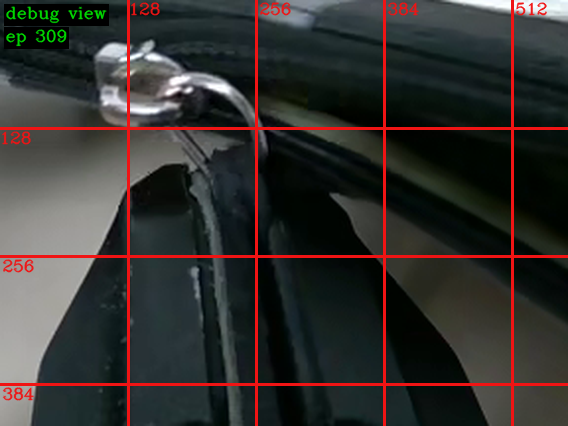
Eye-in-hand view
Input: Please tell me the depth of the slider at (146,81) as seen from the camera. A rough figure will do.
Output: 8 cm
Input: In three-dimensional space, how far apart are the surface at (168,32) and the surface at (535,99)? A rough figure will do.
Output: 4 cm
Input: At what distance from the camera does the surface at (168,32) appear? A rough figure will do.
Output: 8 cm
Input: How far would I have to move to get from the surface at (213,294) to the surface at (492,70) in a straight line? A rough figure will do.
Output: 3 cm
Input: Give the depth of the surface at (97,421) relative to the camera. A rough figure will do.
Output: 6 cm
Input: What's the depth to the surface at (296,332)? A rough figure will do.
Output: 7 cm
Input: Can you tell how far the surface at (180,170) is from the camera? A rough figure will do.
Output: 8 cm
